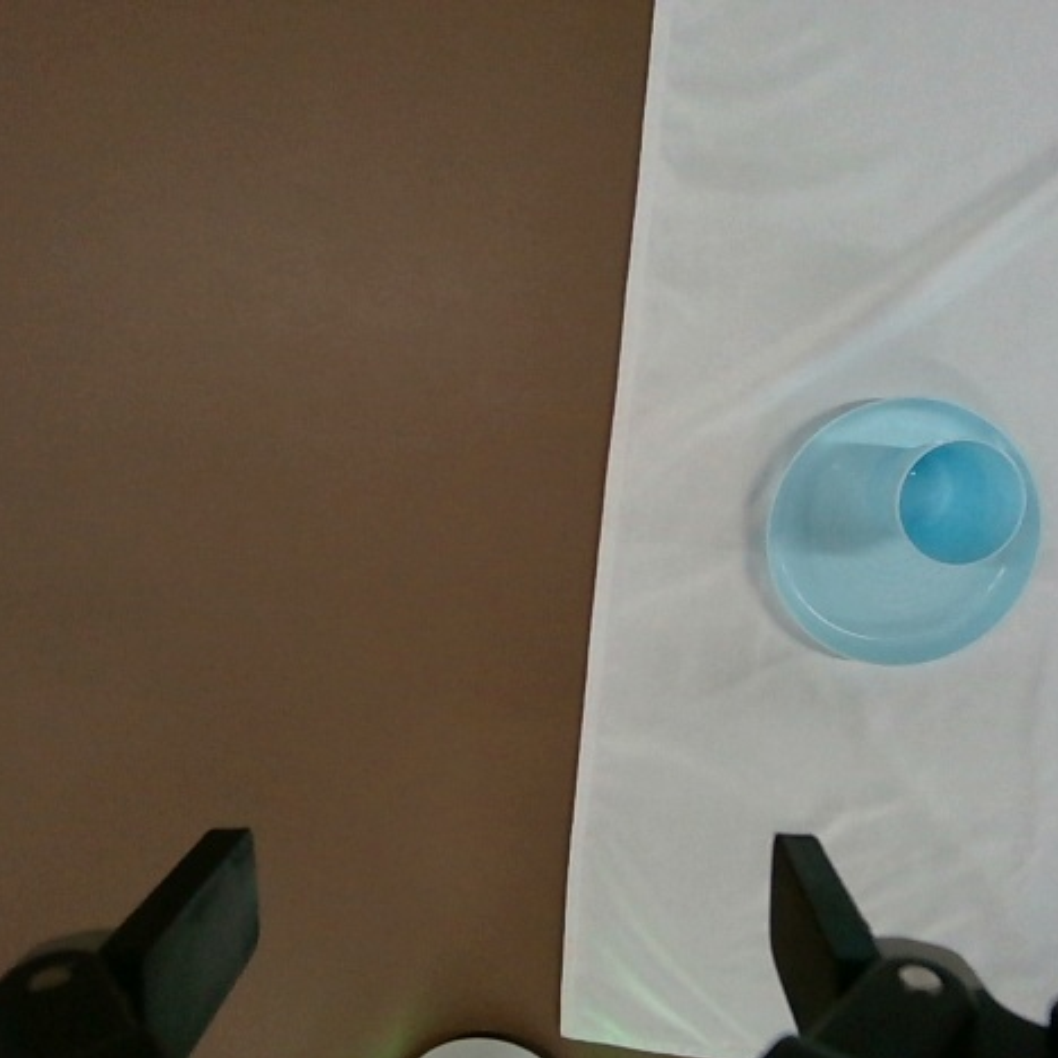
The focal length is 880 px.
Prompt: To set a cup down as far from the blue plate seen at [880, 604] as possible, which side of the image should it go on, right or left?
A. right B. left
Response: B

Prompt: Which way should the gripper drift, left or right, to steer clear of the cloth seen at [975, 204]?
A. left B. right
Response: A

